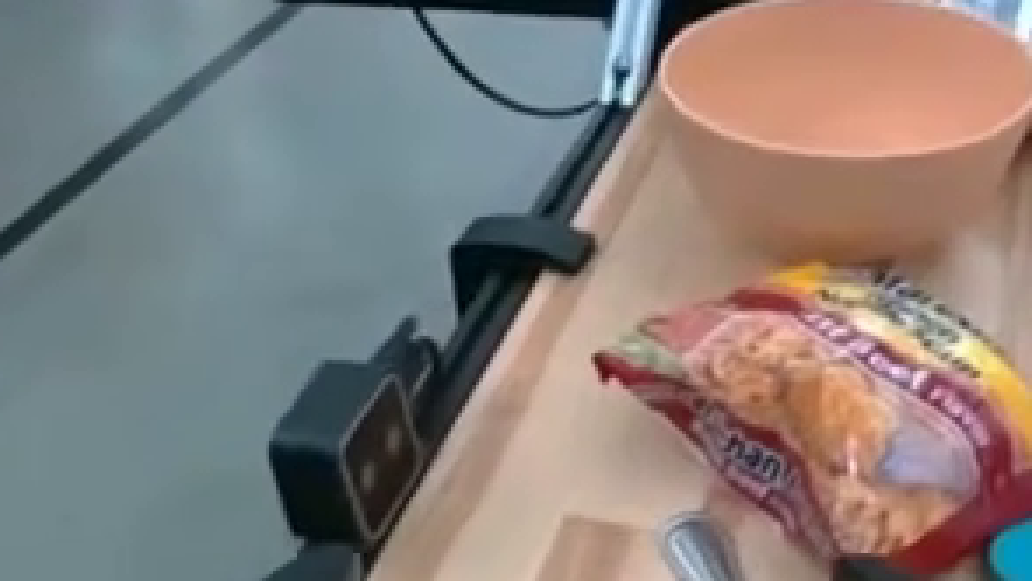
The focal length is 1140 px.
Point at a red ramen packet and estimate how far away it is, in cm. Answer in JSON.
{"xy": [855, 411], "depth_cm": 33.9}
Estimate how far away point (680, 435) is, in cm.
41.1
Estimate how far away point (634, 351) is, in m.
0.387
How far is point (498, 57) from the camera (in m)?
2.692
